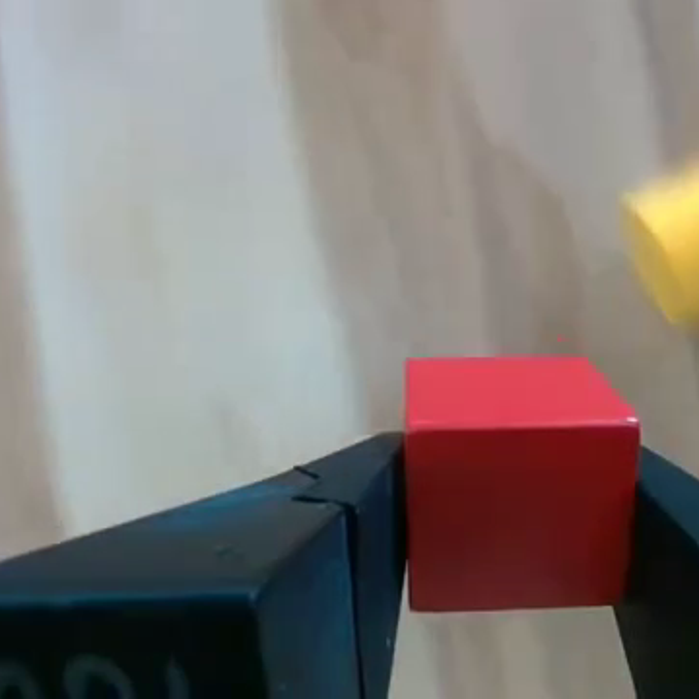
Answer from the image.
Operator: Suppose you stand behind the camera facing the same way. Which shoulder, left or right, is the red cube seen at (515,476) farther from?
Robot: Left.
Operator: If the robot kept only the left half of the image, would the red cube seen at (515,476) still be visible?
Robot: No.
